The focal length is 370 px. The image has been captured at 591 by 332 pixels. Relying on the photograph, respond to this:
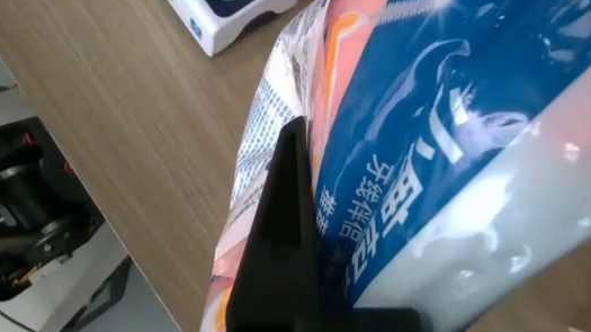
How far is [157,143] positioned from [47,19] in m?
0.145

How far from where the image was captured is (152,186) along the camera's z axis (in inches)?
12.64

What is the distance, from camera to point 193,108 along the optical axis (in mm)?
337

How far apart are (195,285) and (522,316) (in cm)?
33.6

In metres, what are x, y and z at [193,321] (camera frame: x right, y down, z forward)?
(-0.088, 0.133, 0.318)

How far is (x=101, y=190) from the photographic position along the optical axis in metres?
0.310

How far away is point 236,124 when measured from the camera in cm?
34.5

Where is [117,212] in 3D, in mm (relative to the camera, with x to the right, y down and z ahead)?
(-152, 39, 312)

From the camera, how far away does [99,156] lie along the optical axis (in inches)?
12.30

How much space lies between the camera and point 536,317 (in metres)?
0.390

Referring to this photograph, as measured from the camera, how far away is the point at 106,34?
0.325m

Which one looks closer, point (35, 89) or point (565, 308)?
point (35, 89)

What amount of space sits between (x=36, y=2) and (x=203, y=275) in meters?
0.282

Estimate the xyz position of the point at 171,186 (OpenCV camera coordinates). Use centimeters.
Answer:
(-11.0, 1.8, 32.5)

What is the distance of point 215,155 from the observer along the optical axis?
1.106 feet

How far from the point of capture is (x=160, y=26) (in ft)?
1.109

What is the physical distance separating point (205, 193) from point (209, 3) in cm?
16.2

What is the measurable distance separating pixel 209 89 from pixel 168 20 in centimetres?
7.7

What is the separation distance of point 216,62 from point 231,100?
4.0 cm
